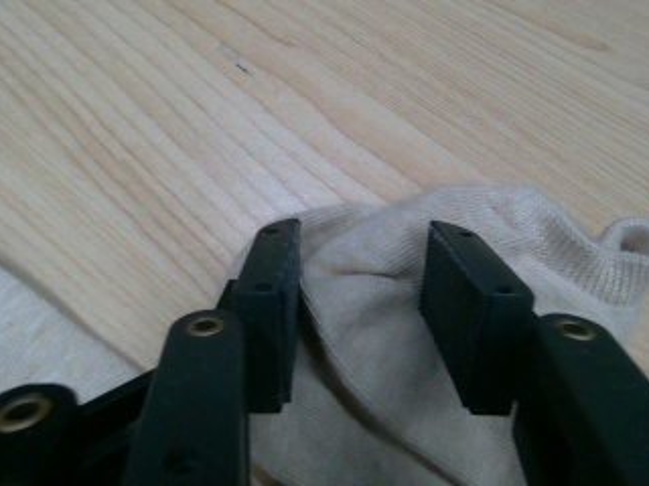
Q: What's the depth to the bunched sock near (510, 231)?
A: It's about 10.6 centimeters away.
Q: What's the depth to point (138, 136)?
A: It's about 13.2 centimeters away.
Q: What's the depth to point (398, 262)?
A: It's about 10.0 centimeters away.
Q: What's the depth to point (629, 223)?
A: It's about 13.0 centimeters away.
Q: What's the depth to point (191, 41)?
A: It's about 15.4 centimeters away.
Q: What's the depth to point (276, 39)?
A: It's about 15.9 centimeters away.
